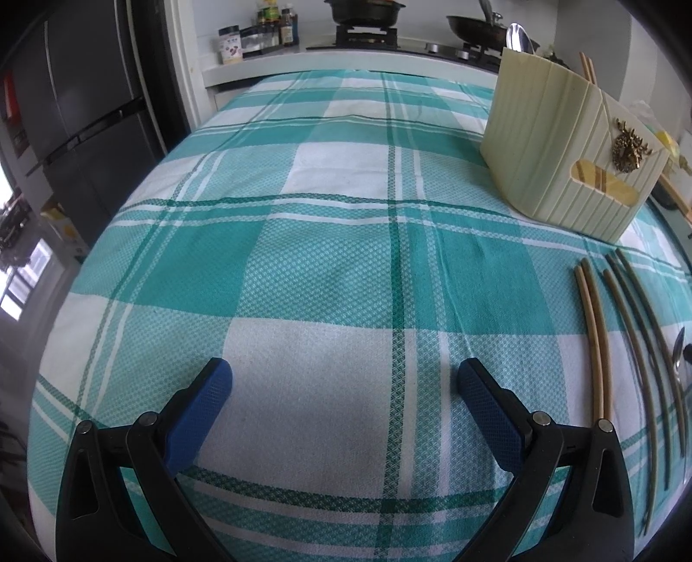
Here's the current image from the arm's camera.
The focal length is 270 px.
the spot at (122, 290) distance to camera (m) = 0.132
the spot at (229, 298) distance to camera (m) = 0.129
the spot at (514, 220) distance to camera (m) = 0.163
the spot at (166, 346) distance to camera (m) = 0.113
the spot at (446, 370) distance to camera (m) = 0.108
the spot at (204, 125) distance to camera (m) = 0.293
